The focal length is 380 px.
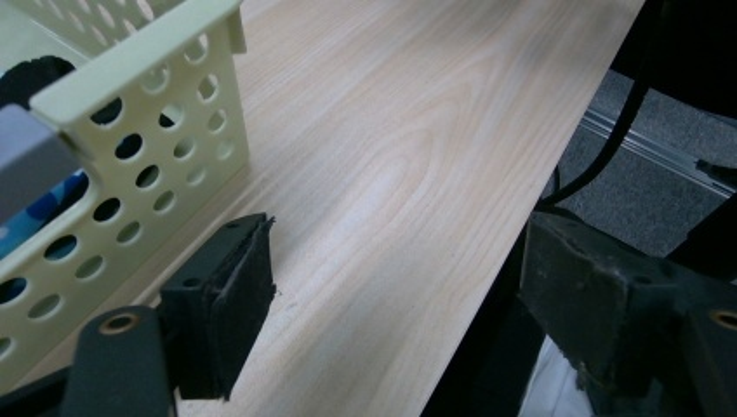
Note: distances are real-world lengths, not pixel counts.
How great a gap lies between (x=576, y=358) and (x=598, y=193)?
3.768 feet

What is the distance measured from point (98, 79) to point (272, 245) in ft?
0.29

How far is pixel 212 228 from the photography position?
6.05 inches

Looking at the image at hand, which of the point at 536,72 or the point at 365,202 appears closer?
the point at 365,202

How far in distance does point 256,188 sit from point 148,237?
4.7 cm

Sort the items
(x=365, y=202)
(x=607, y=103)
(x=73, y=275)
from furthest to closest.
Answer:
(x=607, y=103) > (x=365, y=202) > (x=73, y=275)

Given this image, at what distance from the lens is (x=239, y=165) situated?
0.534 ft

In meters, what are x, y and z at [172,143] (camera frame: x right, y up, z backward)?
(-0.062, 0.021, -0.118)

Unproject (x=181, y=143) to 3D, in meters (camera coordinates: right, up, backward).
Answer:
(-0.064, 0.022, -0.128)

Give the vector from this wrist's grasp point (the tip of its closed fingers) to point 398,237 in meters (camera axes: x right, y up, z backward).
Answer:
(0.003, -0.005, -0.048)

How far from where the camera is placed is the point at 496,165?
0.619 feet

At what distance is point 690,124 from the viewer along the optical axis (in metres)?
1.26

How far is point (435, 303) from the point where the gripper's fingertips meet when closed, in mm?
49

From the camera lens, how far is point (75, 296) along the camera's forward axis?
0.389ft

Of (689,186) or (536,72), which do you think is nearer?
(536,72)

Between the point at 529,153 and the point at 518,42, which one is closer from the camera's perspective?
the point at 529,153

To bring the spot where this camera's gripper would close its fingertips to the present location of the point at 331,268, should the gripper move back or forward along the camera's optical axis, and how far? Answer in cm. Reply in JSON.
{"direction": "forward", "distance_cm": 3.7}

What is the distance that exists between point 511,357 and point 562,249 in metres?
0.17

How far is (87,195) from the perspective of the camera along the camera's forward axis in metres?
0.10

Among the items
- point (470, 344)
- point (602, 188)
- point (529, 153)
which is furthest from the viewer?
point (602, 188)

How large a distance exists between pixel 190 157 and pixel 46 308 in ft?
0.20

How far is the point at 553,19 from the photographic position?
26.5 cm

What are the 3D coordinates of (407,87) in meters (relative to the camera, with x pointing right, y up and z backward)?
(0.022, 0.068, -0.210)

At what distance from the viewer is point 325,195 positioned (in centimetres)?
16.8

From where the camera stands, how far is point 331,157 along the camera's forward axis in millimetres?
179

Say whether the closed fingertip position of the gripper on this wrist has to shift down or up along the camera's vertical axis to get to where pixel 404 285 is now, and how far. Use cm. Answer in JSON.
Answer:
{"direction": "down", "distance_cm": 2.3}

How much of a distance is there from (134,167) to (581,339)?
0.397 ft
